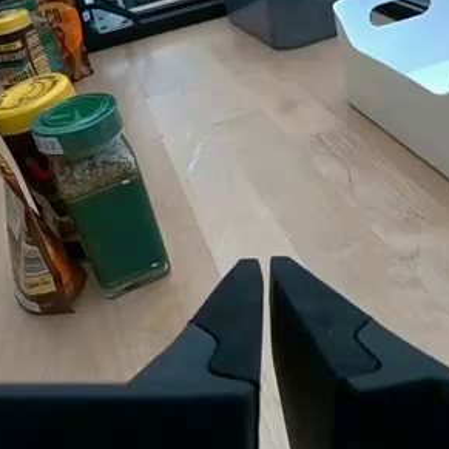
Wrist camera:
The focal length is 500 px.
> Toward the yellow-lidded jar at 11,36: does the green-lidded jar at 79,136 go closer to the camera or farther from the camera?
farther
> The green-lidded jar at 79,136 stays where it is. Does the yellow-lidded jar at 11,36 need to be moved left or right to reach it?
right
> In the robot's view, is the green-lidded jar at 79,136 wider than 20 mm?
yes
